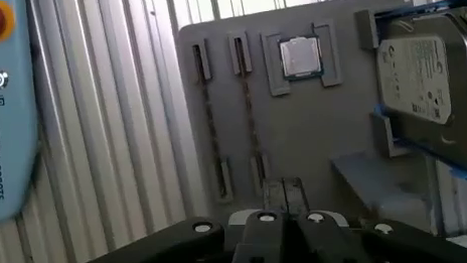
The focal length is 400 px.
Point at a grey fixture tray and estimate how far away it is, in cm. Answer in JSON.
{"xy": [333, 137], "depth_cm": 36.6}
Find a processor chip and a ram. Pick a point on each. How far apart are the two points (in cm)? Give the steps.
Processor chip: at (300, 58), depth ~ 34.9 cm
Ram: at (248, 117), depth ~ 36.1 cm
Gap across the image ~ 7.0 cm
Depth gap = 36.1 - 34.9 = 1.2 cm
Distance = sqrt(gap across the image**2 + depth gap**2) = sqrt(7.0**2 + 1.2**2) = 7.1 cm
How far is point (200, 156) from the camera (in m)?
0.368
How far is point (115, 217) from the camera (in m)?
0.375
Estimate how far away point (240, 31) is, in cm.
33.6
